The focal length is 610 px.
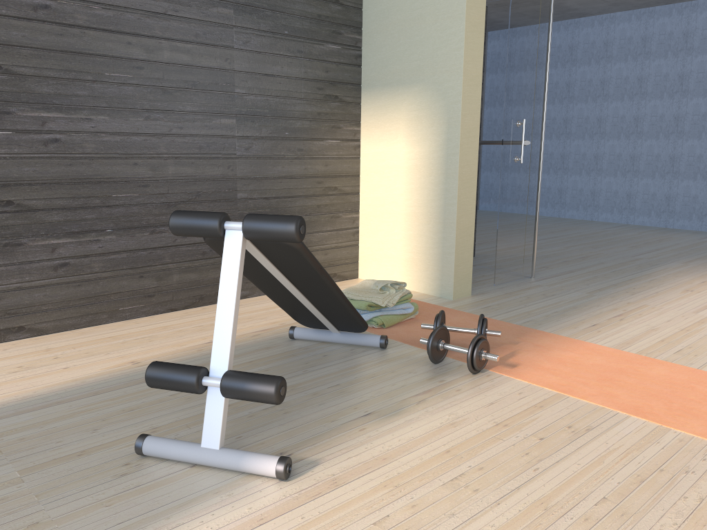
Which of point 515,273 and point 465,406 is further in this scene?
point 515,273

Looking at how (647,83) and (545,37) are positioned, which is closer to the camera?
(545,37)

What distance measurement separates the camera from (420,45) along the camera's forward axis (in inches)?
153

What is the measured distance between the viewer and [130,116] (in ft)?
10.6

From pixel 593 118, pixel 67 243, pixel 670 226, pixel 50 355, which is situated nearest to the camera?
pixel 50 355

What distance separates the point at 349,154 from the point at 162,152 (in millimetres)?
1402

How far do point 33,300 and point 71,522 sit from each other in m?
1.77

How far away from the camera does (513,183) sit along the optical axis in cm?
427

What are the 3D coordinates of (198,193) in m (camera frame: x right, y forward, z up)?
(-0.90, 3.57, 0.42)

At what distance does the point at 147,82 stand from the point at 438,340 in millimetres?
2047

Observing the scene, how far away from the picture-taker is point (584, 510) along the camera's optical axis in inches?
64.9

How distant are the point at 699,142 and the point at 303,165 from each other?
581 centimetres

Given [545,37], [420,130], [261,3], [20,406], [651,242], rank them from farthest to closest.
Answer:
[651,242] → [545,37] → [420,130] → [261,3] → [20,406]

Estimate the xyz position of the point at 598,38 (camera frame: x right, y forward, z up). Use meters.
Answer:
(3.32, 8.28, 3.07)

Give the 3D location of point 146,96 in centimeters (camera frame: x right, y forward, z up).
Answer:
(-111, 327, 90)

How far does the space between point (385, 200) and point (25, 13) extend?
2373 millimetres

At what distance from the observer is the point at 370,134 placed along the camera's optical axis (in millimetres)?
4307

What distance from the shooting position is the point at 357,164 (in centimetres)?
439

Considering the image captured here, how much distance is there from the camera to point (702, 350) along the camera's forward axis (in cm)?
300

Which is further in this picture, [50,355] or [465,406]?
[50,355]

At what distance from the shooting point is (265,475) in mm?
1776

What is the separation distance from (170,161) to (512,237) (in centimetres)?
239

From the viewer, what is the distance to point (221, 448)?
1822 mm
